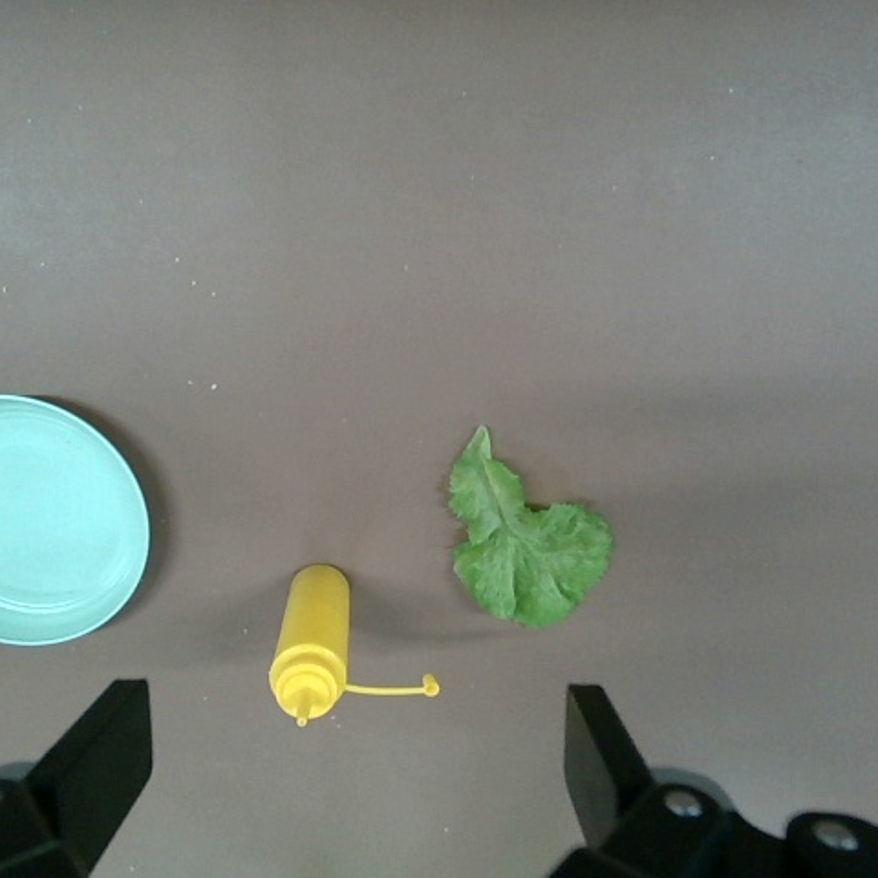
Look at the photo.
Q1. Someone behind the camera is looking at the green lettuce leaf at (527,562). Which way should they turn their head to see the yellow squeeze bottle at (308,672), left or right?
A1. left

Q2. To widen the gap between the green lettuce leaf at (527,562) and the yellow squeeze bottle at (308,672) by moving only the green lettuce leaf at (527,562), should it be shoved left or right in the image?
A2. right

